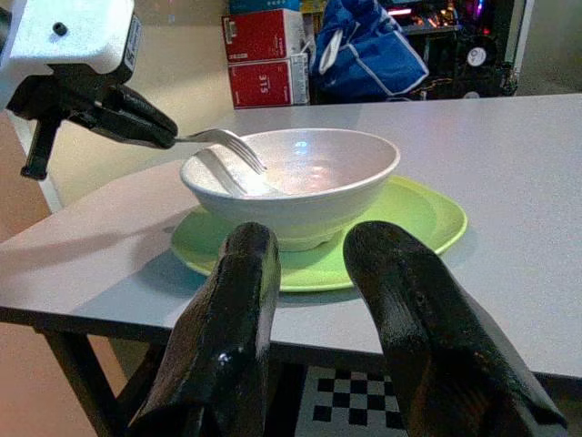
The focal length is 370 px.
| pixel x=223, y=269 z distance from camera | 0.077 meters. |
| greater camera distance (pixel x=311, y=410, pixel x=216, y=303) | Pixel x=311, y=410. |
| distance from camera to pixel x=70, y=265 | 0.306 meters. |
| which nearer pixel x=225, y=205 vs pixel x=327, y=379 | Pixel x=225, y=205. |
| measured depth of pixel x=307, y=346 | 0.199 meters. |
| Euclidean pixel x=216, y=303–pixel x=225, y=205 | 0.155 meters. |
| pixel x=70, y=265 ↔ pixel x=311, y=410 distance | 0.569 meters. |
